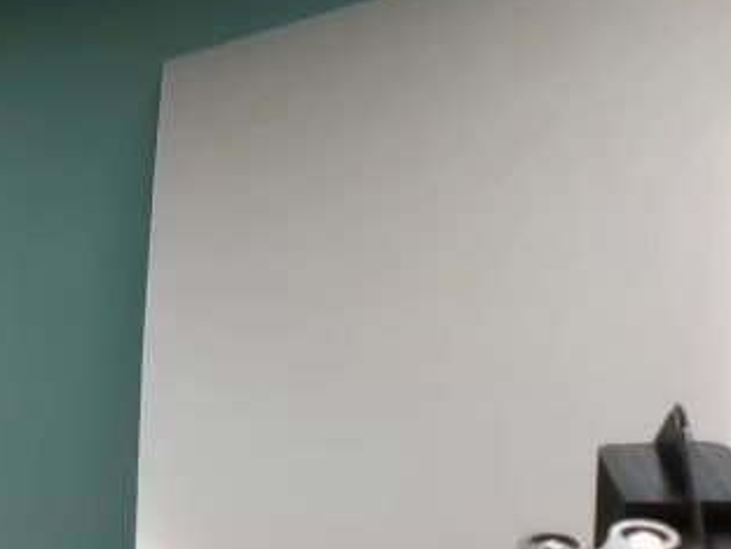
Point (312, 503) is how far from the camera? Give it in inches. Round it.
60
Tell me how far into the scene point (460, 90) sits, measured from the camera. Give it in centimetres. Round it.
184
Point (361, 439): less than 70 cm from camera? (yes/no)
No.
